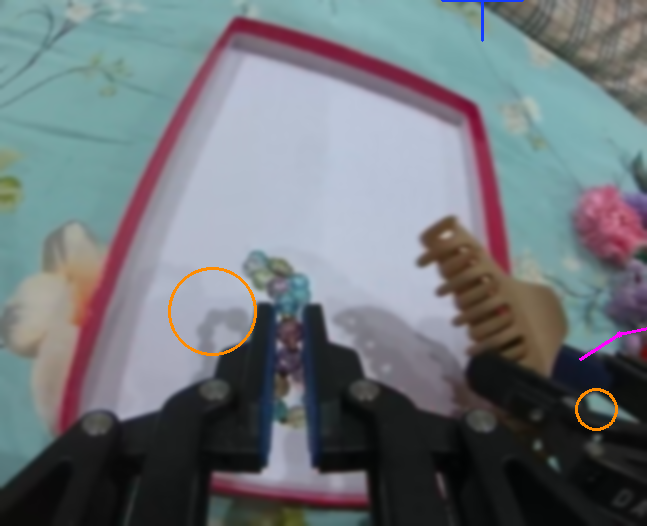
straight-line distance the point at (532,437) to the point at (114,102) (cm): 29.3
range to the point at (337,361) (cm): 9.5
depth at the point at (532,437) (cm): 12.5
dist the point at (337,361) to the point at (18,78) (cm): 28.8
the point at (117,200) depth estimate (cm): 18.4
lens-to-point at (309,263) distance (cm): 20.8
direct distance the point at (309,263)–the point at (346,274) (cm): 2.2
